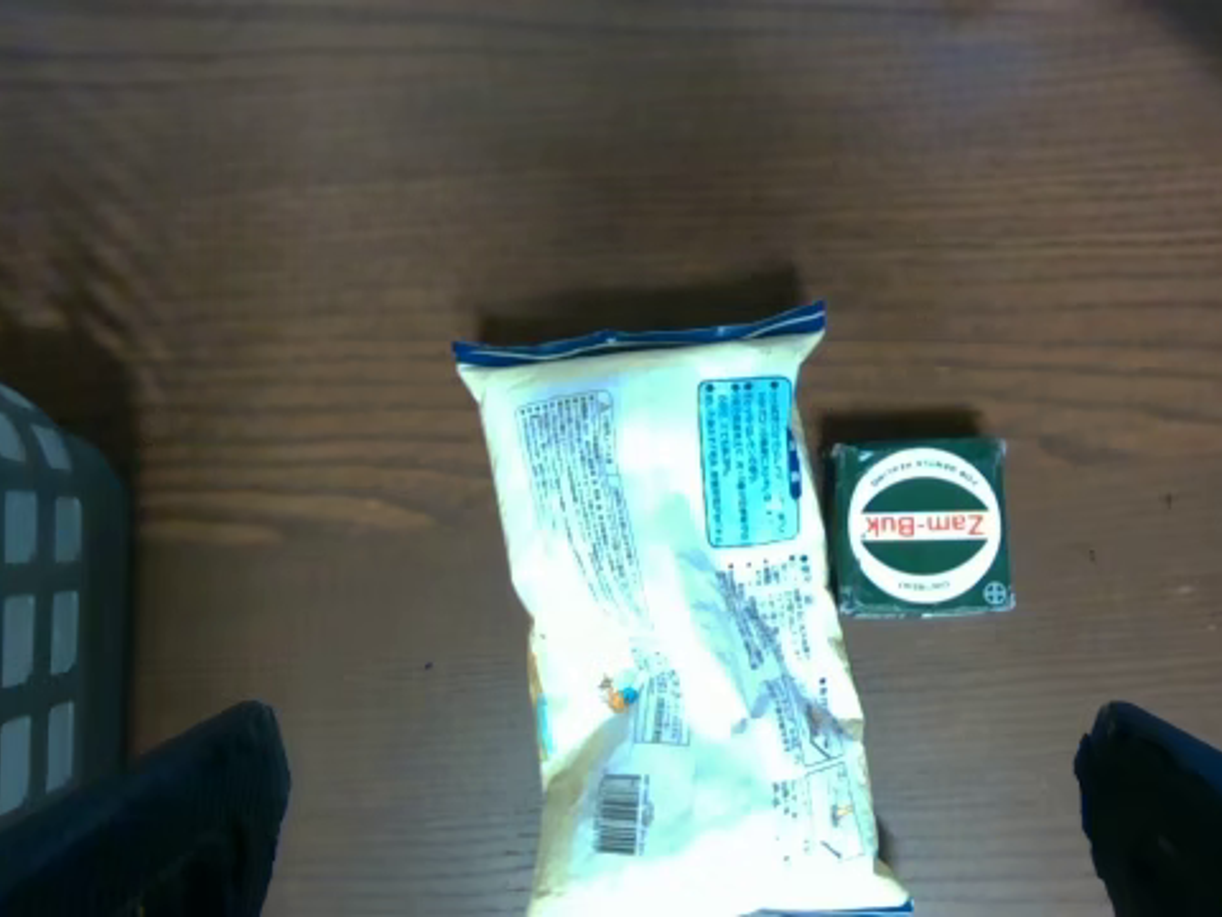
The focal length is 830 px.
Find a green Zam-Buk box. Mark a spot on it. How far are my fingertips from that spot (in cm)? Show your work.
Where the fingertips would meet: at (667, 752), depth ≈ 9.5 cm
Green Zam-Buk box: at (920, 523), depth ≈ 29.7 cm
Forward = object depth - fingertip depth = 29.7 - 9.5 = 20.2 cm
Right of the fingertips ≈ 8.9 cm
Down from the fingertips ≈ -1.1 cm
Total distance = √(forward² + right² + down²) = √(20.2² + 8.9² + (-1.1)²) = 22.1 cm
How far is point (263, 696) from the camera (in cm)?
31.5
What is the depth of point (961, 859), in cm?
30.8
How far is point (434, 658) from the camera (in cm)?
31.6
